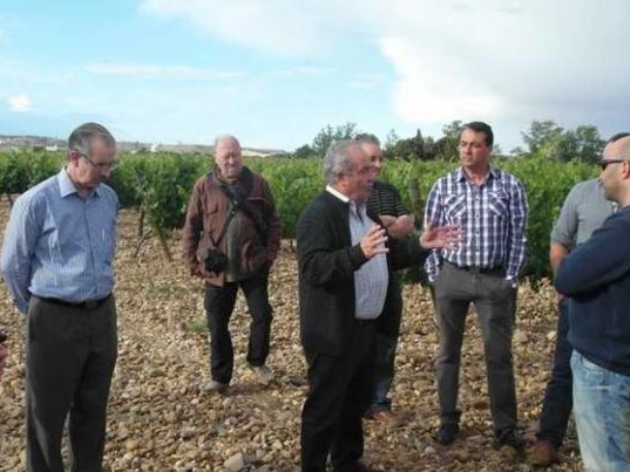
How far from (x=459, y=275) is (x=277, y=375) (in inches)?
86.5

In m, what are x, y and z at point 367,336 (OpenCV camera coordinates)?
(0.29, 0.55, 4.01)

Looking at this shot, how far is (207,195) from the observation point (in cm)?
609

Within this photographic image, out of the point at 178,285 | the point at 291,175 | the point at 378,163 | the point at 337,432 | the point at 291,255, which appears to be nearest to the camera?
the point at 337,432

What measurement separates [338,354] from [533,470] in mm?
1614

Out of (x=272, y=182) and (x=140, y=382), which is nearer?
(x=140, y=382)

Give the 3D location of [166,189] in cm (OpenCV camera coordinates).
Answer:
(-303, -95, 1482)

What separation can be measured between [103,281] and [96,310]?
0.52ft

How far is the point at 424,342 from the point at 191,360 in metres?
2.34

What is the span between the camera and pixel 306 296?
12.7ft

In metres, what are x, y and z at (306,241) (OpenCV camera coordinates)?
(-0.04, 0.03, 3.82)

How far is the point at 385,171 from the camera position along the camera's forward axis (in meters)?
15.5

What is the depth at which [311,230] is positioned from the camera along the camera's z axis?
382 cm

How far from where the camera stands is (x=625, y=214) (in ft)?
10.1

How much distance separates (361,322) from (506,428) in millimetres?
1457

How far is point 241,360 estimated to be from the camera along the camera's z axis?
6.84 metres

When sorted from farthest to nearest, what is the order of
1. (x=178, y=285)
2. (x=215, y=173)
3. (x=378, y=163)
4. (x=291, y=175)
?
(x=291, y=175) → (x=178, y=285) → (x=215, y=173) → (x=378, y=163)

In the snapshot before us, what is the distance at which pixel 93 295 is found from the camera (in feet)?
12.3

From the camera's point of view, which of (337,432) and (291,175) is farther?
(291,175)

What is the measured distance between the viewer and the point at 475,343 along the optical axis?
24.2 feet

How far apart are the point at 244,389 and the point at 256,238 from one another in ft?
4.10

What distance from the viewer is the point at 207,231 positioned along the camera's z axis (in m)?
6.04
